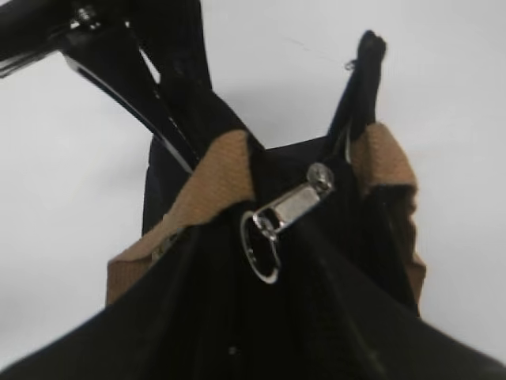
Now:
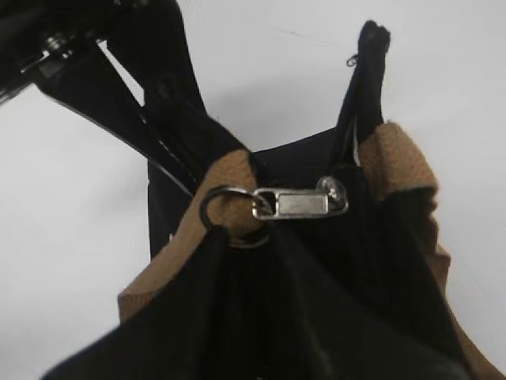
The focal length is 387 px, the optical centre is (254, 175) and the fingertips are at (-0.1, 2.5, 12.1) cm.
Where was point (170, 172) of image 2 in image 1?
[175, 148]
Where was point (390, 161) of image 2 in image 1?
[376, 157]
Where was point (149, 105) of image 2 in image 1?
[164, 82]
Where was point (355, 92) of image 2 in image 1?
[351, 93]
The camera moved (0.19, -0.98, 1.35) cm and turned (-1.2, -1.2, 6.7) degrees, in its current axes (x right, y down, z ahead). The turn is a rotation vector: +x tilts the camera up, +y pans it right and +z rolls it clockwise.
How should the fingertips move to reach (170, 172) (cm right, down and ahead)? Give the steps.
In image 1: (175, 148)
Lens distortion: small
Corrected for the turn = (175, 148) rotated by (1.2, 1.2, -6.7) degrees = (180, 149)
Shift in y = 149 - 172 = -23 px
Pixels from centre = 149 - 175 = -26 px
Depth = (focal length * move down - pixels from centre * move ahead) / shift = (387 * (-0.98) - (-26) * 1.35) / (-23) = (-379.26 - (-35.1)) / (-23) = -344.16 / (-23) = 15.0 cm
Right of the camera = (x - centre x) * depth / focal length = (170 - 254) * 15.0 / 387 = -3.3 cm
Down from the camera = (y - centre y) * depth / focal length = (172 - 175) * 15.0 / 387 = -0.1 cm
From the fingertips = (right, down, depth) - fingertips = (-3.3, -0.1, 15.0) - (-0.1, 2.5, 12.1) = (-3.2, -2.6, 2.9) cm
Between the fingers? no
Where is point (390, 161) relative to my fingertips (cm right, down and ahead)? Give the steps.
In image 1: (376, 157)
Lens distortion: small
Corrected for the turn = (376, 157) rotated by (1.2, 1.2, -6.7) degrees = (382, 134)
Shift in y = 134 - 161 = -27 px
Pixels from centre = 134 - 175 = -41 px
Depth = (focal length * move down - pixels from centre * move ahead) / shift = (387 * (-0.98) - (-41) * 1.35) / (-27) = (-379.26 - (-55.35)) / (-27) = -323.91 / (-27) = 12.0 cm
Right of the camera = (x - centre x) * depth / focal length = (390 - 254) * 12.0 / 387 = 4.2 cm
Down from the camera = (y - centre y) * depth / focal length = (161 - 175) * 12.0 / 387 = -0.4 cm
From the fingertips = (right, down, depth) - fingertips = (4.2, -0.4, 12.0) - (-0.1, 2.5, 12.1) = (4.3, -2.9, -0.1) cm
Between the fingers? no
